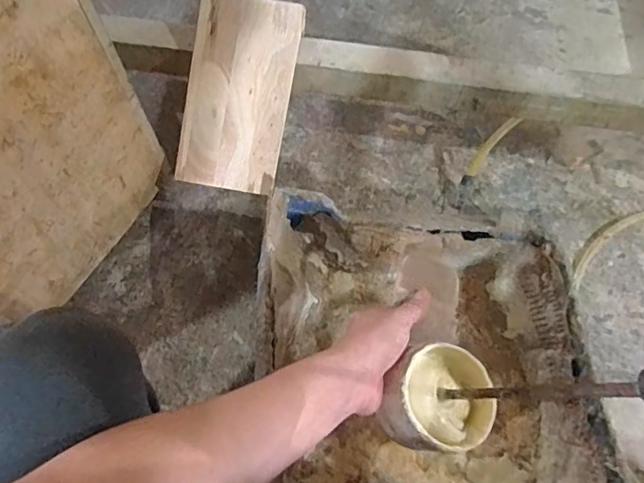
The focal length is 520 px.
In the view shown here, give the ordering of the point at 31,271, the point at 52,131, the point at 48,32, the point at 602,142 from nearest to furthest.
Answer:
1. the point at 48,32
2. the point at 52,131
3. the point at 31,271
4. the point at 602,142

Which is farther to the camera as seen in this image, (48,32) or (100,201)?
(100,201)

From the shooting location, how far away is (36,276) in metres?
0.55

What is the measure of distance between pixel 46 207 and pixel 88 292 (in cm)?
21.5

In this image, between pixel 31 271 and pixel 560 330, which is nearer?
pixel 31 271

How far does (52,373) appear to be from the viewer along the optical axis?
31.8 centimetres

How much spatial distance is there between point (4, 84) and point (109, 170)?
191 mm

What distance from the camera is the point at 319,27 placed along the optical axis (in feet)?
3.01

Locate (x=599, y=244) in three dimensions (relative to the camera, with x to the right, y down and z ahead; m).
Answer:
(0.401, 0.003, 0.803)

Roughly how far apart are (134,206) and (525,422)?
55.6 centimetres

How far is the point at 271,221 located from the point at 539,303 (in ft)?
1.16

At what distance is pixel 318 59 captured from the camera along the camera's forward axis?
0.67 meters

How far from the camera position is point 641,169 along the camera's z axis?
2.854 ft

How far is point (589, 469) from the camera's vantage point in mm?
592

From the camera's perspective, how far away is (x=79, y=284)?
2.076 ft

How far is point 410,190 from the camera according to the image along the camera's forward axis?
2.668ft

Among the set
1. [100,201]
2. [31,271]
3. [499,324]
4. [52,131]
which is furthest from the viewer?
[499,324]

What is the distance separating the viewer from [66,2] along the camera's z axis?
15.76 inches

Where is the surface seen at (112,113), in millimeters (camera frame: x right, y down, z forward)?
(-223, -136, 525)

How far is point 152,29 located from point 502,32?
627 millimetres

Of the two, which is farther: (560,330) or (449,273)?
(560,330)

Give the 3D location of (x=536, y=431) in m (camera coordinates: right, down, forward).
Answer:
(0.251, 0.224, 0.658)

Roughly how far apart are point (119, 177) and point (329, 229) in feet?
0.92
